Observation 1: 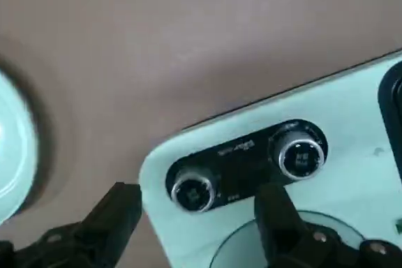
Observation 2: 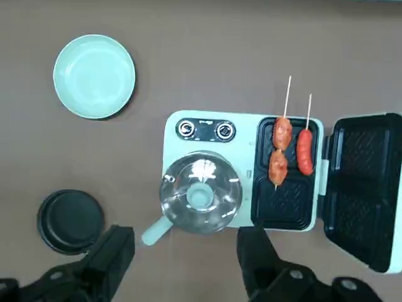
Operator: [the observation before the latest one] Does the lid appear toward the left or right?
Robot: left
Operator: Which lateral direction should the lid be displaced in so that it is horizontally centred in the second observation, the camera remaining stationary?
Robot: left
